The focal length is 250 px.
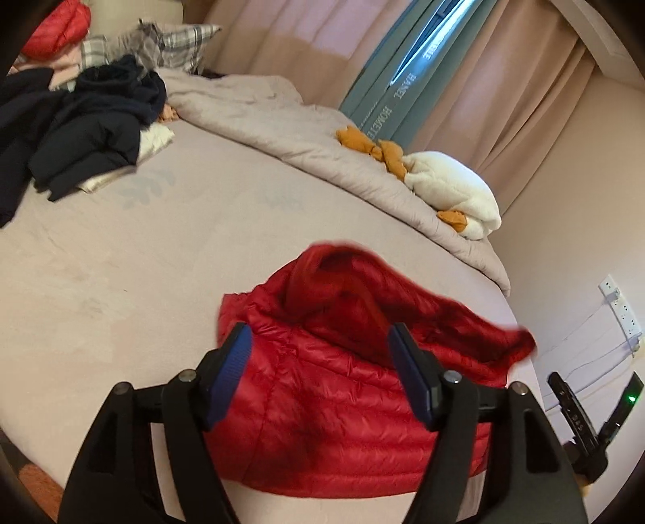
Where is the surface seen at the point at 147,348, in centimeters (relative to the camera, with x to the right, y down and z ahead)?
(-18.3, 8.8, 20.1)

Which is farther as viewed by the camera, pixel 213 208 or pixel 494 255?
pixel 494 255

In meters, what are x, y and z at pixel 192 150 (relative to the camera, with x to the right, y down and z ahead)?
(-0.312, -0.274, 0.493)

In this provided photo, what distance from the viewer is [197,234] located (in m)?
0.340

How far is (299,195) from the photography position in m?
0.561

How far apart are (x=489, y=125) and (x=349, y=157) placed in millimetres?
1022

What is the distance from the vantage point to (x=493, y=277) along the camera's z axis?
815mm

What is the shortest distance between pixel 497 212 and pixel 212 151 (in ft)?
3.262

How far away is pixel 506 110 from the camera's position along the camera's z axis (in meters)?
0.913

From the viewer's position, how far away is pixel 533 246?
1.035 m

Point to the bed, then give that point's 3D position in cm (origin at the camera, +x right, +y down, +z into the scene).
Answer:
[121,282], at (-24.4, 2.2, 22.7)

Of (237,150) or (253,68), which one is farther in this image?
(253,68)

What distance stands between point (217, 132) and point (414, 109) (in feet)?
3.386

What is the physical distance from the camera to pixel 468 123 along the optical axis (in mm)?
1043

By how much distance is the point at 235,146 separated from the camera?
594 mm

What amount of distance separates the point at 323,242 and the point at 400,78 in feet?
3.749

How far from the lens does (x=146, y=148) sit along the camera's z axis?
372 mm

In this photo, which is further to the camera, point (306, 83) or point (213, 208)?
point (306, 83)
